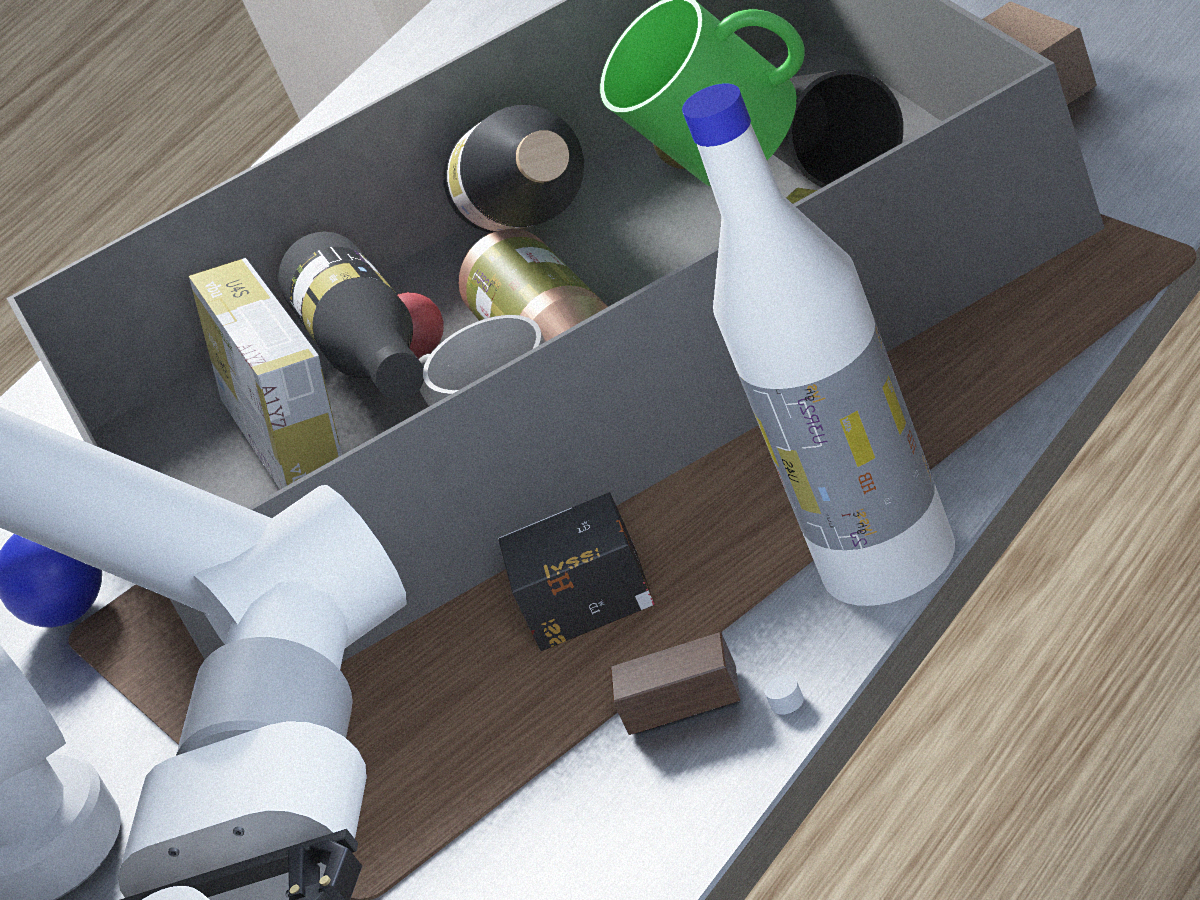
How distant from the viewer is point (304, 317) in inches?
71.92

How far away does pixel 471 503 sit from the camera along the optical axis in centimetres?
164.7

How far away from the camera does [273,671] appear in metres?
1.306

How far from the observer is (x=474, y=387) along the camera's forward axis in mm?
1615

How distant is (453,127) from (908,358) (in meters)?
0.438

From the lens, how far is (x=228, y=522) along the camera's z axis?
4.551 ft

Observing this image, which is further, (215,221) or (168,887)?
(215,221)

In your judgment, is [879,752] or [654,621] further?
[879,752]

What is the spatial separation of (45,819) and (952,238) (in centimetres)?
62.6

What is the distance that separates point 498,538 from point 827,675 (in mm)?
226

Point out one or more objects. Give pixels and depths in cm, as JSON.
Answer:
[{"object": "cap", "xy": [784, 694], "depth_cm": 148.1}, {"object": "ball", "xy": [45, 584], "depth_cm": 175.4}]

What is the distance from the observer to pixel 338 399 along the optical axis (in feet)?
6.206

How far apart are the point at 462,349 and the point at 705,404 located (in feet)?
0.522

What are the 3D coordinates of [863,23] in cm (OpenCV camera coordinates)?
(18.0, -29.2, 194.4)

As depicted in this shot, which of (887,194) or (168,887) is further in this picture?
(887,194)

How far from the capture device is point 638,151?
2.016m

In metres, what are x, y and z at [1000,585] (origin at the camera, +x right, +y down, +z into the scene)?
(0.422, 0.143, 3.000)

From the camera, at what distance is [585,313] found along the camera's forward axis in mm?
1758
